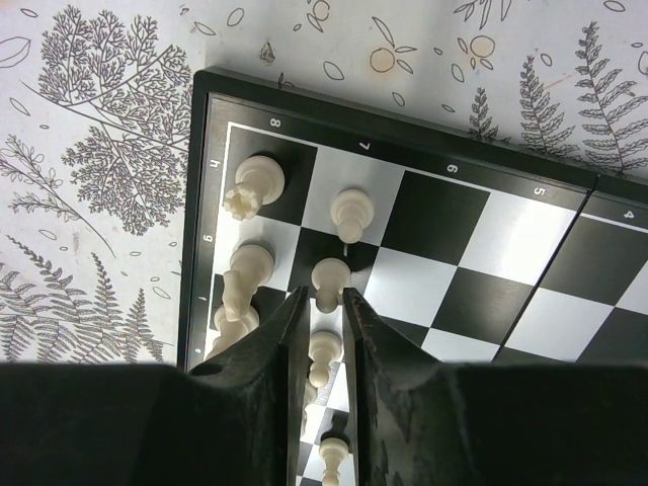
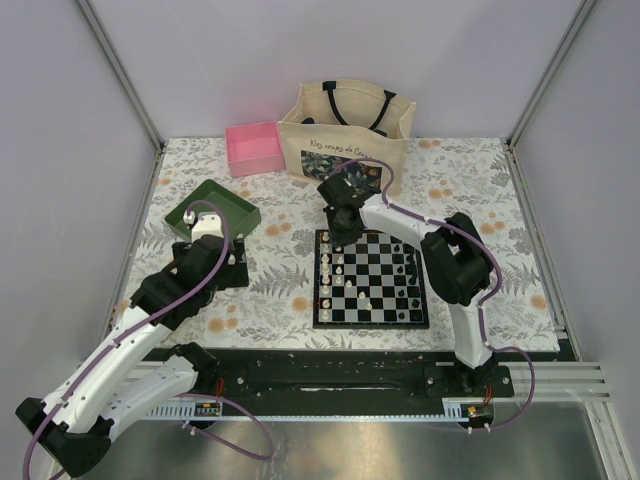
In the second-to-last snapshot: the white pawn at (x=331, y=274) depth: 15.5cm.
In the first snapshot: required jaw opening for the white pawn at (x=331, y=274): 1.5cm.
